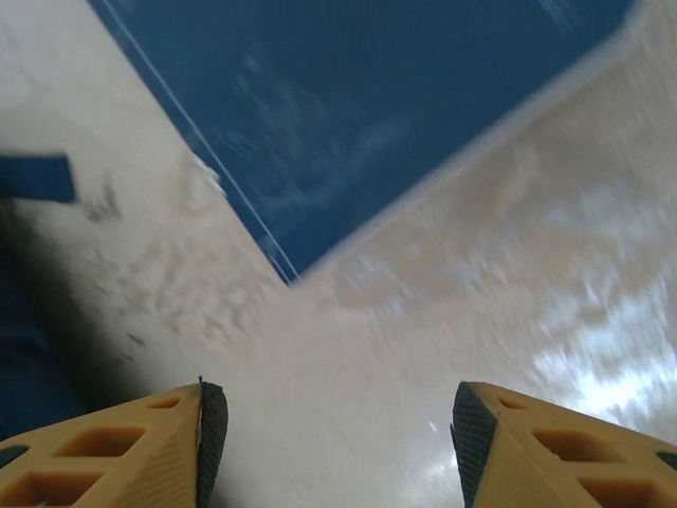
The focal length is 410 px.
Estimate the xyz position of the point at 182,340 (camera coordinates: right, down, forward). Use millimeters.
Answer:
(-79, 44, 207)

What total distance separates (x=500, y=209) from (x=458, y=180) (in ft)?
0.049

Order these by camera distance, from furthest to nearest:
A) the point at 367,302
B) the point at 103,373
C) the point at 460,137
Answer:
the point at 103,373, the point at 367,302, the point at 460,137

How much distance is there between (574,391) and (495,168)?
0.075 m

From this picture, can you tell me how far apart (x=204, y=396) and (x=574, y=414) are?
0.070 m

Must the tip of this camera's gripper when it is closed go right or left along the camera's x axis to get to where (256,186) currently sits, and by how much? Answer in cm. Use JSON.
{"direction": "left", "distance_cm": 3.2}

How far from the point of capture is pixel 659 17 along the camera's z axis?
3.73 inches

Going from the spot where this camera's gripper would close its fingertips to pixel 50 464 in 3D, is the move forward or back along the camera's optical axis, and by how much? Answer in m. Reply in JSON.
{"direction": "back", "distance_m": 0.034}

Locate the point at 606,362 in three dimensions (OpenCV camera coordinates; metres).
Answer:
(0.080, 0.033, 0.123)

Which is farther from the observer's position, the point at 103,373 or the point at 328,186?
the point at 103,373

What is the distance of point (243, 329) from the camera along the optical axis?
0.186m

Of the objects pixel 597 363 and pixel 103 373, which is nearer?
pixel 597 363

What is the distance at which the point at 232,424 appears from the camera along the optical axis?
8.22 inches

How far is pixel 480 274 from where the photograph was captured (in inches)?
5.18

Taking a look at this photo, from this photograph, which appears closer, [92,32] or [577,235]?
[577,235]

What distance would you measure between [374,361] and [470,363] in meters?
0.036

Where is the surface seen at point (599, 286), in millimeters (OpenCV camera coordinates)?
(74, 10, 118)

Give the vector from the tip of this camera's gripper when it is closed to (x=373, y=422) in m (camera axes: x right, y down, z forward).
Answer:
(0.013, 0.034, 0.076)

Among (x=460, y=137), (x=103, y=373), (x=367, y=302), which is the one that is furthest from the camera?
(x=103, y=373)

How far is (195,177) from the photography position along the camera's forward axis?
16.9 centimetres

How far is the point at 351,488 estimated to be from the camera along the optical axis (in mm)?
186

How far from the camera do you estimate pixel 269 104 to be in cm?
13.6

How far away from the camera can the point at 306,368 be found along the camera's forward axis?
0.177 metres

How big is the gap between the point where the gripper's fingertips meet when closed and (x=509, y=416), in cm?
3.6

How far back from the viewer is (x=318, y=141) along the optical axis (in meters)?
0.131

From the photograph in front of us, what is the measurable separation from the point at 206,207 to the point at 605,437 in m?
0.153
